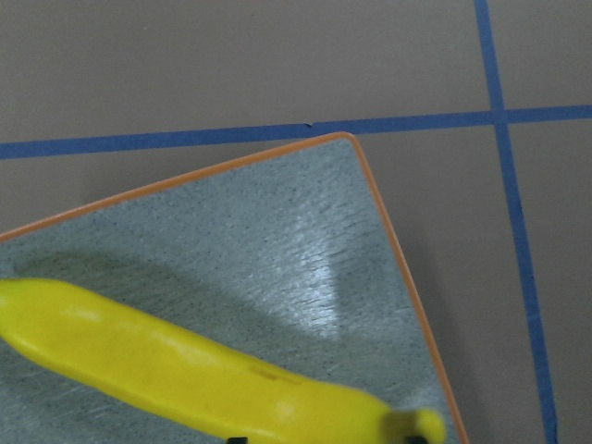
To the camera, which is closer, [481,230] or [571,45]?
[481,230]

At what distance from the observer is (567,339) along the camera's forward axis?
280 mm

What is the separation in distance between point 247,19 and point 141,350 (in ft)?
0.71

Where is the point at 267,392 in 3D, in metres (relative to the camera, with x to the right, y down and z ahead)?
(-0.013, 0.077, 0.196)

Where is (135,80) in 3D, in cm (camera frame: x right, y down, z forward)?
(-10.2, -9.1, 27.3)

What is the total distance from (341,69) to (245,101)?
0.07 m

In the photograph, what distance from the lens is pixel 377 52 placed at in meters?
0.29

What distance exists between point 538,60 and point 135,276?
30.3 centimetres

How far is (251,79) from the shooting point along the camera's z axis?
28.1 centimetres

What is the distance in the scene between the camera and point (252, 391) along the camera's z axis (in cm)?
19.6

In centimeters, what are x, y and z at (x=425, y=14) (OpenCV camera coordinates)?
(9.1, -14.6, 29.9)

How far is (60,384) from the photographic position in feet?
0.65

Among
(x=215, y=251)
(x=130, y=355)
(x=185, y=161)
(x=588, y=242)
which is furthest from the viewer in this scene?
(x=588, y=242)

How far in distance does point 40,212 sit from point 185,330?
0.13m

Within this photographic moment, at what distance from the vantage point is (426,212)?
0.923ft

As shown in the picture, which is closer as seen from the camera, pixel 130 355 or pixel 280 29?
pixel 130 355

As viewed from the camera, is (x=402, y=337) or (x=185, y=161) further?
(x=185, y=161)

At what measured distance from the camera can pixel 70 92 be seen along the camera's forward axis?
26.8cm

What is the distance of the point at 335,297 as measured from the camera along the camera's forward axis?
21.8 cm

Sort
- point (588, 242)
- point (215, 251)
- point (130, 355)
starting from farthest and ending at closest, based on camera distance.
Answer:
point (588, 242), point (215, 251), point (130, 355)

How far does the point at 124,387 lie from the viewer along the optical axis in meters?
0.19

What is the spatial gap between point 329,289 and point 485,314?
0.12m

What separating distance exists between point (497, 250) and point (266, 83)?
7.36 inches
